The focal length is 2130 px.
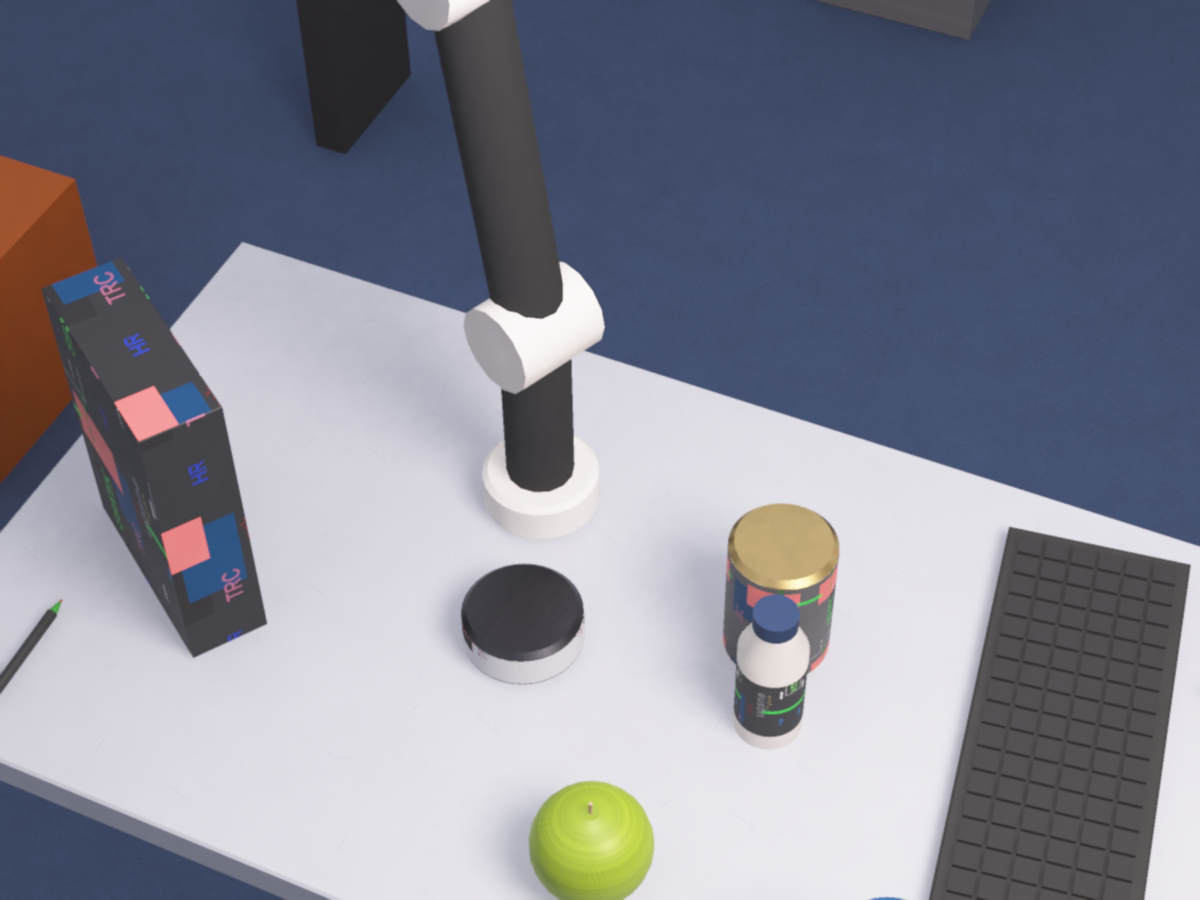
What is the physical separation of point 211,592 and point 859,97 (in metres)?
1.679

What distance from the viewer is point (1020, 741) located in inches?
55.60

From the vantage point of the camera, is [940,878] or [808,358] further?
[808,358]

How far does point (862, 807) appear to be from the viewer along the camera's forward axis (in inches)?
55.09

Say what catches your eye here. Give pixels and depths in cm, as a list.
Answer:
- bottle (771, 675): 136.8 cm
- box (158, 454): 133.5 cm

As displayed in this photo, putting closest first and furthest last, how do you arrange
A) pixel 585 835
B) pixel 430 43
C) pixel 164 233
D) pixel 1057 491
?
pixel 585 835 → pixel 1057 491 → pixel 164 233 → pixel 430 43

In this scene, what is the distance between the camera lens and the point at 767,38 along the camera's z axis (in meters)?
2.991

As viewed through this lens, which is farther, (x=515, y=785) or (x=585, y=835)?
(x=515, y=785)

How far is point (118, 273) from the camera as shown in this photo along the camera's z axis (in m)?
1.421

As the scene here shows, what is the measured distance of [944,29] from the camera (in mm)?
2982

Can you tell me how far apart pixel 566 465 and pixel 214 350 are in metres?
0.334

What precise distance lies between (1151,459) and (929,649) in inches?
41.74

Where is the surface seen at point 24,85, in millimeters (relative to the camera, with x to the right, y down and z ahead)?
(-793, -502, 2938)

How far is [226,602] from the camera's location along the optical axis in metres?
1.465

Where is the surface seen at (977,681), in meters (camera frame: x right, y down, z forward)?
(0.257, 0.157, 1.450)

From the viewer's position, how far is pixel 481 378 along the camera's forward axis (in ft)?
5.461

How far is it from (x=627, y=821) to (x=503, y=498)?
1.006 feet

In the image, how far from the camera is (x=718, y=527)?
1.561 metres
